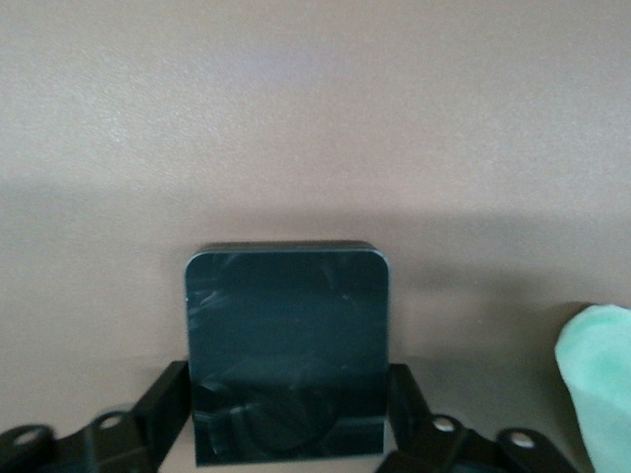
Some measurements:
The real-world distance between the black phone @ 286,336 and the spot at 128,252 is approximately 7 centimeters.
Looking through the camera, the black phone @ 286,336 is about 13 centimeters away.
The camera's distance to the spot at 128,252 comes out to 15 centimeters.
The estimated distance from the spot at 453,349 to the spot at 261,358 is 8 centimeters.
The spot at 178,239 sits 15 centimeters from the camera.
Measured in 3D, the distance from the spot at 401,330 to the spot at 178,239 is 10 centimeters.
